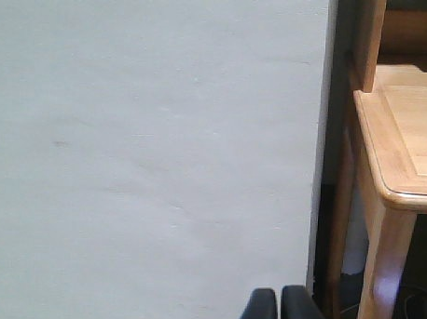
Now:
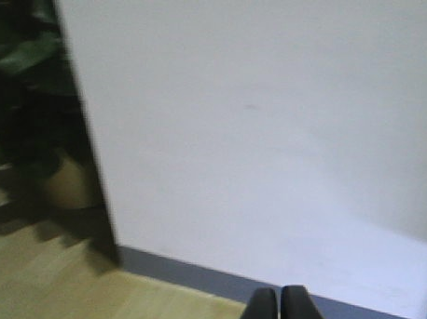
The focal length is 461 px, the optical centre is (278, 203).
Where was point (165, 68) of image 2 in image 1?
out of view
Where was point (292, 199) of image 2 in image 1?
[132, 241]
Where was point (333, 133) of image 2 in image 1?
[163, 163]
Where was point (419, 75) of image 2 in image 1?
[243, 92]
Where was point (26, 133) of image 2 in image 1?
out of view
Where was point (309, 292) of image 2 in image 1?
out of view
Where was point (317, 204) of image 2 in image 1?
[163, 242]
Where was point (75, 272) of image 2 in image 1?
out of view
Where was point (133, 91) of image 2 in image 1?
out of view
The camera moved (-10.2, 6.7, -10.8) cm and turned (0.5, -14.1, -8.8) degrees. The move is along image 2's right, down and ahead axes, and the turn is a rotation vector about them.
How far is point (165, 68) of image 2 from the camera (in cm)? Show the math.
Match in image 1: out of view, so can't triangulate
Estimated depth ≈ 101.2 cm
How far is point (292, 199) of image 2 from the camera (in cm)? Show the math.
Match in image 1: (132, 241)
Lens distortion: small
With the camera's turn undone = (132, 241) rotated by (-0.5, 14.1, 8.8) degrees = (245, 230)
Parallax in x = 245 − 292 = -47 px
Pixels from centre = 245 − 278 = -33 px
Depth = (focal length × move right − pixels from centre × move ahead) ÷ parallax = (461 × (-10.2) − (-33) × (-10.8)) ÷ (-47) = (-4702.2 − 356.4) ÷ (-47) = -5058.6 ÷ (-47) = 107.6 cm
